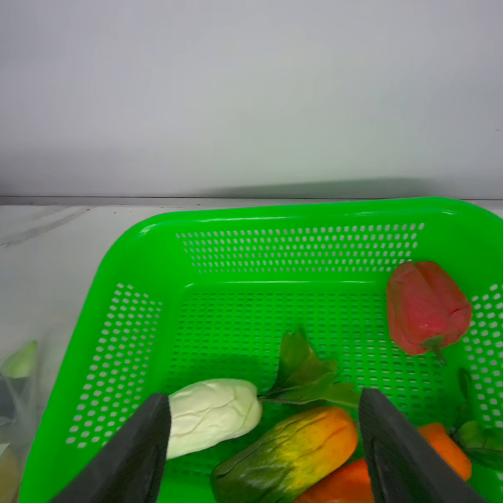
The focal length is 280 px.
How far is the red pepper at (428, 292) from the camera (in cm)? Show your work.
True size ~ 7.1 cm
Edges: (426, 261), (431, 337)
Size in the image = sqrt((431 - 426)**2 + (337 - 261)**2) = 76 px
Distance from the camera = focal length * true size / size in the image = 280 * 7.1 / 76 = 26.2 cm
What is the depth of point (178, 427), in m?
0.245
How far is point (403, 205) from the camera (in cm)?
25.3
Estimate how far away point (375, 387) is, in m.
0.271
